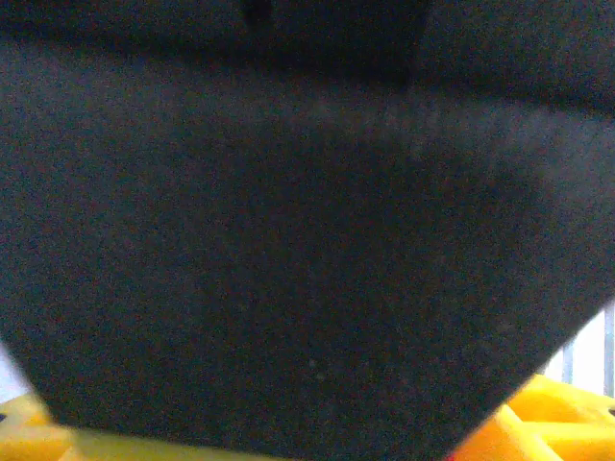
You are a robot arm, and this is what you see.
The picture puts pixel 557,398 at a depth of 0.07 meters.
Relative to the camera, pixel 577,375 sits at a depth of 0.25 meters.
The distance from the camera to pixel 535,439 comes out to 0.06 meters.
Comparing pixel 467,49 and pixel 540,436, the more distant object is pixel 540,436.
From the lens, pixel 553,415 is about 0.06 meters away.
Measured in 3D, the distance from pixel 557,398 to pixel 467,49 is 0.07 meters.
